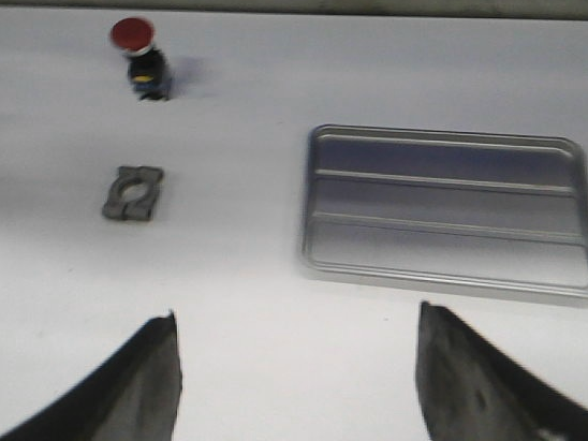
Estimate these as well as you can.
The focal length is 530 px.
Let me know the depth of the point at (89, 11).
(A) 580 mm (B) 939 mm (C) 1520 mm (D) 2461 mm
=> (A)
Can you tell how far the point at (85, 363) is from the camera?
(A) 260 mm (B) 399 mm
=> (B)
Along the viewing direction, how far away is the point at (122, 296)?
(A) 1665 mm (B) 422 mm (C) 838 mm (D) 212 mm
=> (B)
Is the point at (174, 187) located more distant from the camera compared to the point at (299, 336)?
(A) No (B) Yes
=> (B)
Taking depth into account, what's the distance between the point at (122, 296) and the point at (174, 187)?
(A) 61 mm (B) 181 mm (C) 105 mm
=> (C)
Now find how far the point at (89, 11) is from the point at (444, 320).
(A) 261 mm (B) 595 mm (C) 395 mm (D) 173 mm
=> (B)
So how far away from us is the point at (471, 142) in this picture?
(A) 471 mm (B) 276 mm
=> (A)
Where along the depth axis is the point at (444, 320), counting from the camera?
(A) 633 mm (B) 347 mm (C) 190 mm (D) 104 mm
=> (D)
